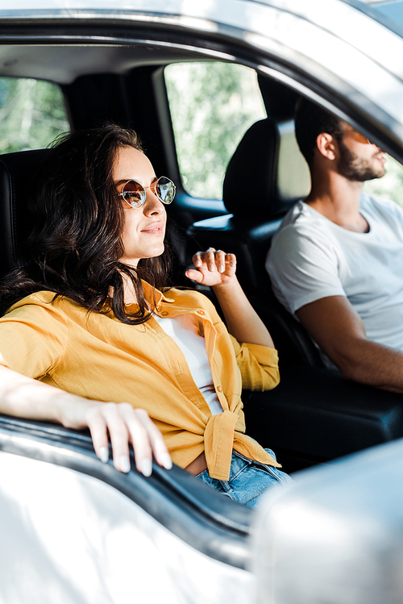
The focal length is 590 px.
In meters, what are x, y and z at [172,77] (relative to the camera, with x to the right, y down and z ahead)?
(-0.37, -2.92, 7.73)

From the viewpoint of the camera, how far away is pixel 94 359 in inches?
53.7

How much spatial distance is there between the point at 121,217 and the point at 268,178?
105cm

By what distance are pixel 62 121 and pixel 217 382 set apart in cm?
747

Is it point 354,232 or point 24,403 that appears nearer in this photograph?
point 24,403

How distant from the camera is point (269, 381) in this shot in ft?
6.05

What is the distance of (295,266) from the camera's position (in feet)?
6.88

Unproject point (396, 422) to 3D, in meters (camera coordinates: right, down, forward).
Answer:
(0.55, 0.33, 1.66)

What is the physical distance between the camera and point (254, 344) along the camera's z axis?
184 centimetres

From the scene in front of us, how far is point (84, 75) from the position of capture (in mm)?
2830

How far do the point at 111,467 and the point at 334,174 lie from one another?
1.66m

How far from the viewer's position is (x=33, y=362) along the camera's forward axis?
1232mm

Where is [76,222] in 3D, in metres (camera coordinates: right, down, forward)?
(-0.33, -0.21, 1.55)

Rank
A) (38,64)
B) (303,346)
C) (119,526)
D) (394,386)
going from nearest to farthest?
(119,526)
(394,386)
(303,346)
(38,64)

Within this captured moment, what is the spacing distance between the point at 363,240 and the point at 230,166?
669 mm

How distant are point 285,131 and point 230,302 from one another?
95 cm

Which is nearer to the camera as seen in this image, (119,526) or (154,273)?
(119,526)

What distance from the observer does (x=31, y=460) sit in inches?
36.3

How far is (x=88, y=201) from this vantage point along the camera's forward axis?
5.08 ft

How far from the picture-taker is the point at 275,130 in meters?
2.39

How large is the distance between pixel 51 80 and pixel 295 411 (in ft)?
6.57

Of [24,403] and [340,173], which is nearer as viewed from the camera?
[24,403]

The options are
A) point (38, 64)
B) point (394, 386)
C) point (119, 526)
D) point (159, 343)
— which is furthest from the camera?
point (38, 64)
